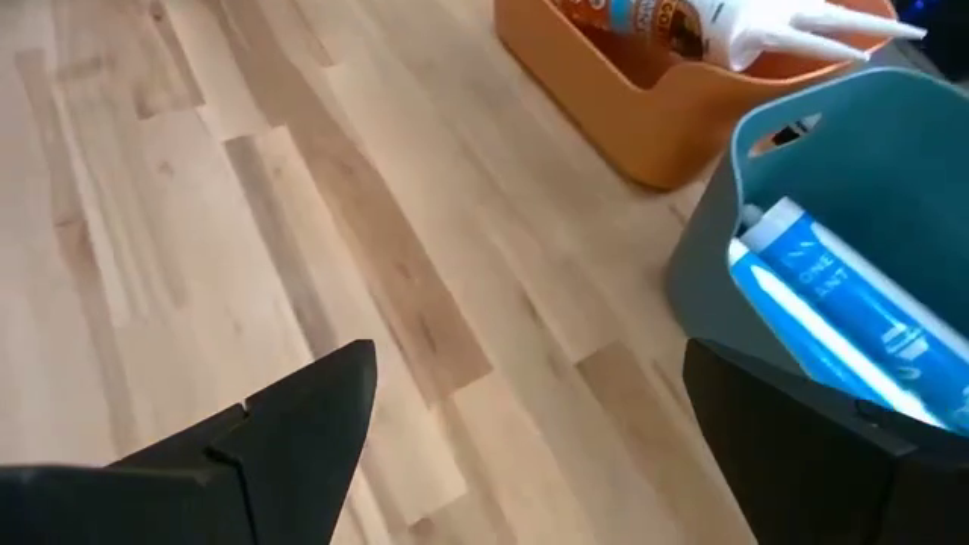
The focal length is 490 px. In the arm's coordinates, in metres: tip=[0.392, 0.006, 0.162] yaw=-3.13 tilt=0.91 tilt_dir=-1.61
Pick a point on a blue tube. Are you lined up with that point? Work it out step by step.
Blue tube: at (919, 361)
Going straight down, the gripper lands at: (489, 482)
Error right in the image ~ 0.252 m
Error up in the image ~ 0.066 m
Image right, in the arm's axes = (cos(yaw), sin(yaw)) = (cos(-3.13), sin(-3.13)) = (-1.000, -0.012)
Image up, in the arm's axes = (-sin(yaw), cos(yaw)) = (0.012, -1.000)
Move = error right * image right + error up * image up = 0.252 * (-1.000, -0.012) + 0.066 * (0.012, -1.000) = (-0.251, -0.069) m
New position = tip + move = (0.392, 0.006) + (-0.251, -0.069) = (0.141, -0.063) m
Length of the move = sqrt((-0.251)**2 + (-0.069)**2) = 0.260 m
Lined up (within 0.02 m)? 0.260 >= 0.02, so no
